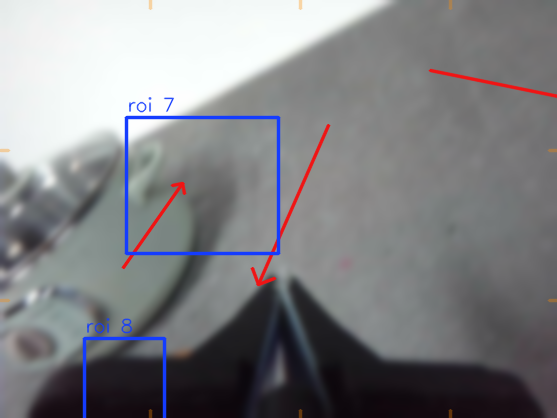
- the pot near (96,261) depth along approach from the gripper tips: 18.9cm
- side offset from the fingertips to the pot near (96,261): left 16.4cm
